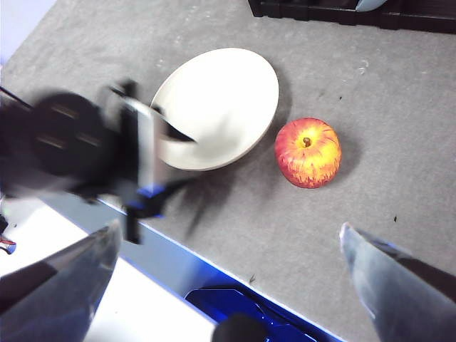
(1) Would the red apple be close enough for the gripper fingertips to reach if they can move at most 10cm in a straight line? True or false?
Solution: False.
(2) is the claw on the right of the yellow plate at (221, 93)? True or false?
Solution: True.
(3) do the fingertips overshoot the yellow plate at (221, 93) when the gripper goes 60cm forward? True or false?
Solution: True.
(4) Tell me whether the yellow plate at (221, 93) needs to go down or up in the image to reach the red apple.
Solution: down
